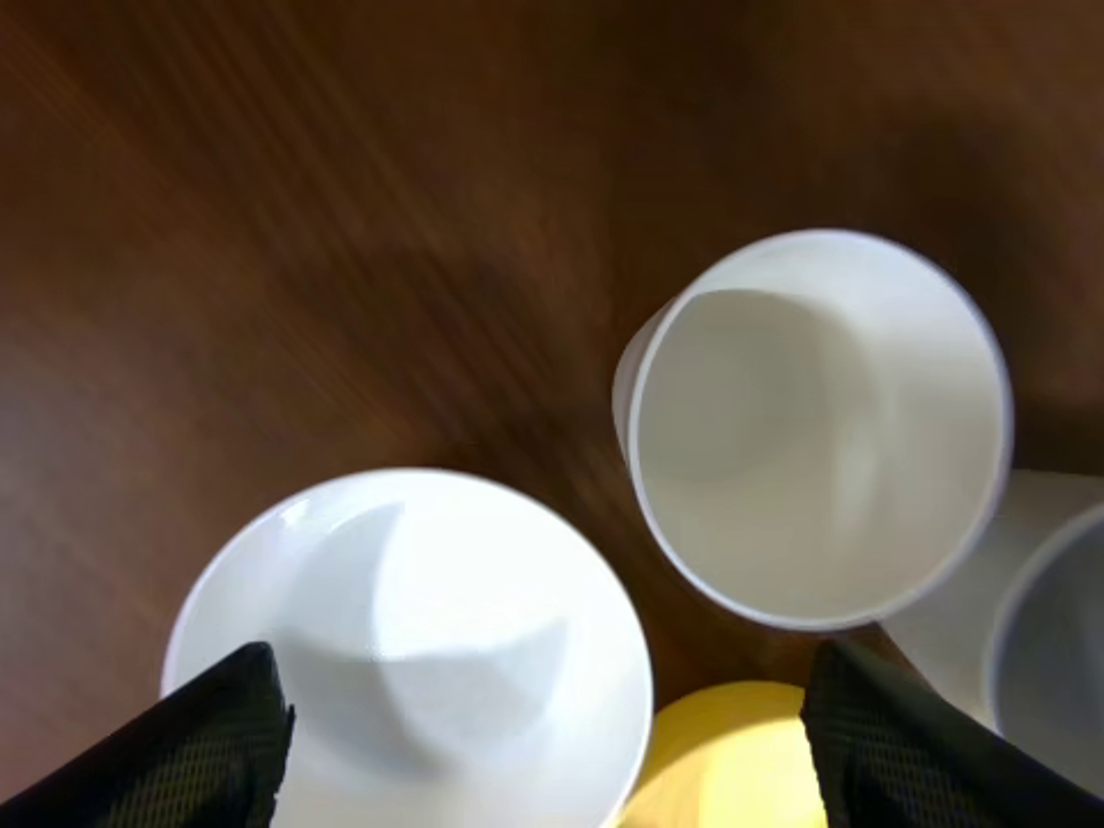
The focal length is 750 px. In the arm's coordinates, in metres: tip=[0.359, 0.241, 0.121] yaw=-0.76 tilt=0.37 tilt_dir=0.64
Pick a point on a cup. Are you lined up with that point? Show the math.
Cup: at (815, 403)
Spot straight below the gripper: (526, 520)
Offset right in the picture ≈ 0.084 m
Offset up in the picture ≈ 0.028 m
Picture right, in the arm's axes = (cos(yaw), sin(yaw)) = (cos(-0.76), sin(-0.76)) = (0.725, -0.689)
Picture up, in the arm's axes = (-sin(yaw), cos(yaw)) = (0.689, 0.725)
Move = offset right × picture right + offset up × picture up = 0.084 × (0.725, -0.689) + 0.028 × (0.689, 0.725) = (0.080, -0.038) m
Goal = tip + move = (0.359, 0.241) + (0.080, -0.038) = (0.439, 0.203) m
Length of the move = √(0.080² + (-0.038)²) = 0.089 m
Lined up (within 0.02 m)? 0.089 ≥ 0.02, so no
